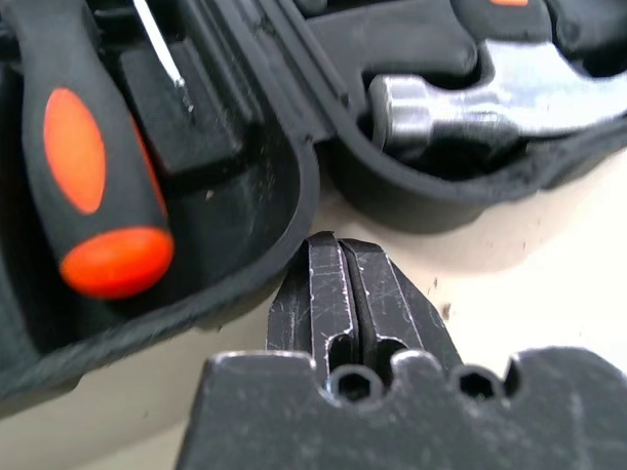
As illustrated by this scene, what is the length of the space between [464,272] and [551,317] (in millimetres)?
26

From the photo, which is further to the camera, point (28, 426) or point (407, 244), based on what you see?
point (407, 244)

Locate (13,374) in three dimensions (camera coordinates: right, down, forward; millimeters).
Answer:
(-46, 21, 62)

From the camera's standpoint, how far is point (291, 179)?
0.302 ft

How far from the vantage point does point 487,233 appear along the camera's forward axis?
0.120m

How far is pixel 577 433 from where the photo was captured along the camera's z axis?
40mm

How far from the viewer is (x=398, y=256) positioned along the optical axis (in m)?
0.115

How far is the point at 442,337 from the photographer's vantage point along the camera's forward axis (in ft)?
0.205

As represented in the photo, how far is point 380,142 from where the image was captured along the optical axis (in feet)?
0.356

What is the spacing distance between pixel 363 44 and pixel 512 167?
0.055 m

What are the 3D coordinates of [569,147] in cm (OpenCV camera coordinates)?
(6.5, -2.2, 10.3)

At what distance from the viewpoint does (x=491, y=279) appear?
0.375ft

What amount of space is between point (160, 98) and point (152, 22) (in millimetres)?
24

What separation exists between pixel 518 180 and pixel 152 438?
0.104m

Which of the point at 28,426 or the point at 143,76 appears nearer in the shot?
the point at 28,426

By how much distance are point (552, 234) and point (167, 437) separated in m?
0.119

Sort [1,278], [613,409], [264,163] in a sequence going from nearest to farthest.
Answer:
[613,409] → [1,278] → [264,163]

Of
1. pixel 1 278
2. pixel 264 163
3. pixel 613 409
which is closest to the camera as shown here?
pixel 613 409

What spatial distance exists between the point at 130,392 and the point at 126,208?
0.042 m

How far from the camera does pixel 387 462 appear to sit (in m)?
0.039

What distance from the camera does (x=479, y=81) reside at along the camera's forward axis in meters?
0.119

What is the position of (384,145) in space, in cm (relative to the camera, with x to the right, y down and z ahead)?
(1.9, -2.4, 10.8)
